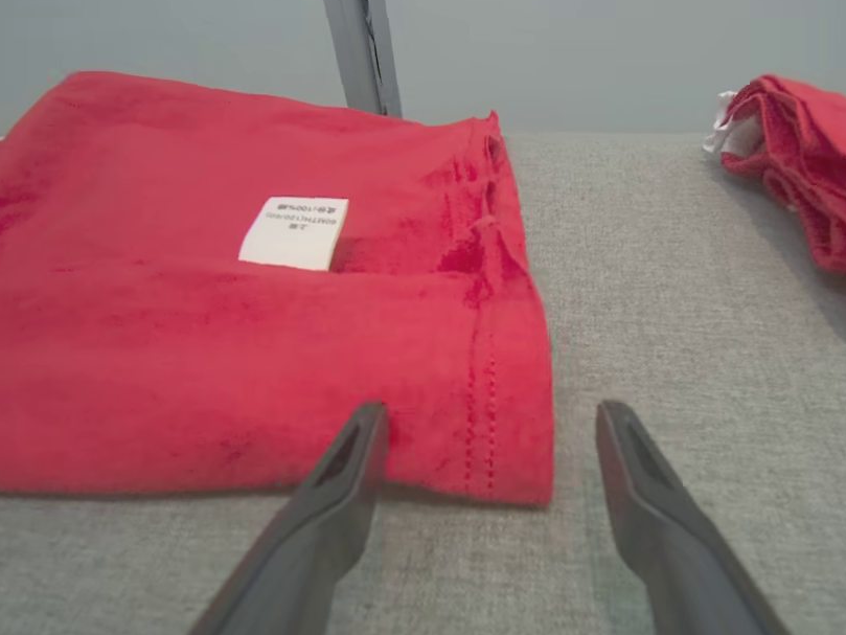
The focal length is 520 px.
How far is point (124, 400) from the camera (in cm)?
11.7
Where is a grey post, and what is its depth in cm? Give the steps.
Location: (357, 28)
Endpoints: (332, 38), (389, 29)
Span in the image = sqrt((389 - 332)**2 + (38 - 29)**2) = 58 px
True span ~ 6.6 cm
Distance = focal length * true span / span in the image = 520 * 6.6 / 58 = 59.2 cm
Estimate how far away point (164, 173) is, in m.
0.21
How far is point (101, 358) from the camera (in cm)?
12.6
